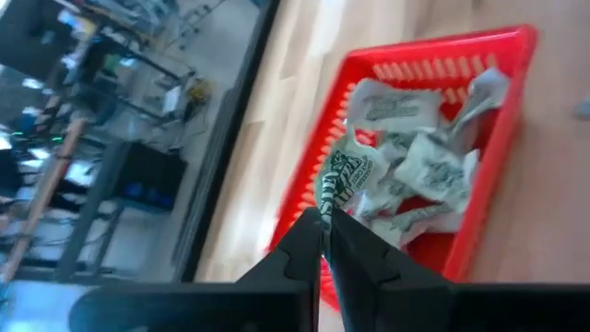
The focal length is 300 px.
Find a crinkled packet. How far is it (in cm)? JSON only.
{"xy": [437, 173], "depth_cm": 16.9}
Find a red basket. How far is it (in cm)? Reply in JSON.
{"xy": [437, 64], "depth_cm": 17.0}
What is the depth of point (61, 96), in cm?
273.4
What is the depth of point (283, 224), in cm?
19.9
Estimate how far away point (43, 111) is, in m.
2.862
